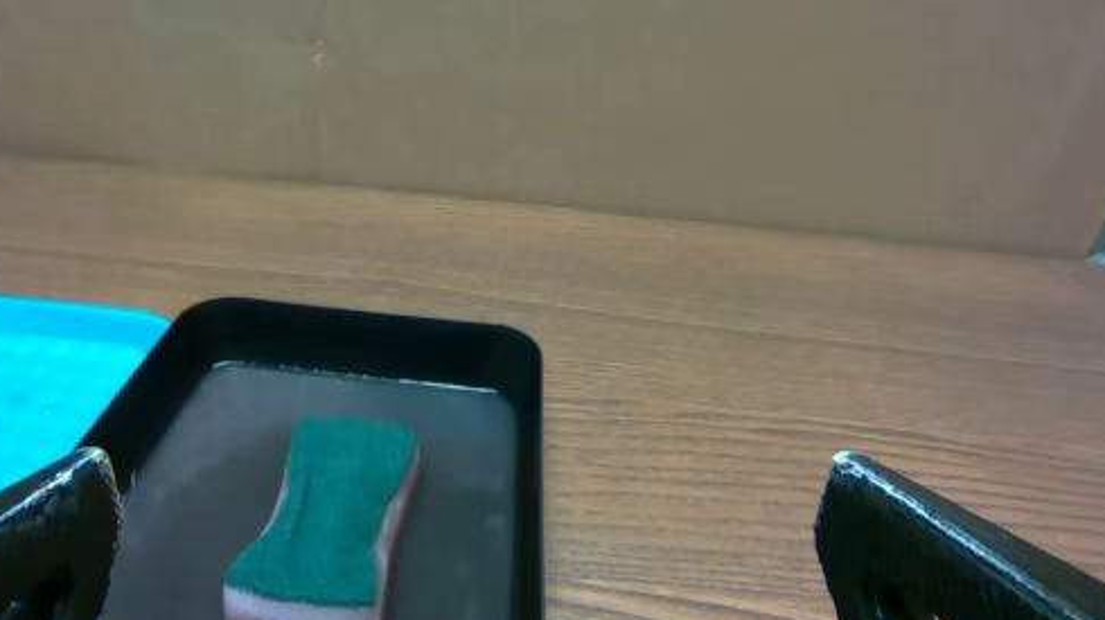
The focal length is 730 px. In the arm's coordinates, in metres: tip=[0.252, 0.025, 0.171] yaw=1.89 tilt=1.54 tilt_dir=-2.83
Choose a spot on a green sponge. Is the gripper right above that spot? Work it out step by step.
Green sponge: at (307, 564)
Where the gripper would land: below the picture
Offset right in the picture: about -0.047 m
Offset up in the picture: about 0.112 m
Picture right, in the arm's axes = (cos(yaw), sin(yaw)) = (cos(1.89), sin(1.89)) = (-0.314, 0.949)
Picture up, in the arm's axes = (-sin(yaw), cos(yaw)) = (-0.949, -0.314)
Move = offset right * picture right + offset up * picture up = -0.047 * (-0.314, 0.949) + 0.112 * (-0.949, -0.314) = (-0.092, -0.080) m
New position = tip + move = (0.252, 0.025) + (-0.092, -0.080) = (0.160, -0.055) m
Distance to move = sqrt((-0.092)^2 + (-0.080)^2) = 0.122 m
Lined up (within 0.02 m)? 0.122 >= 0.02, so no
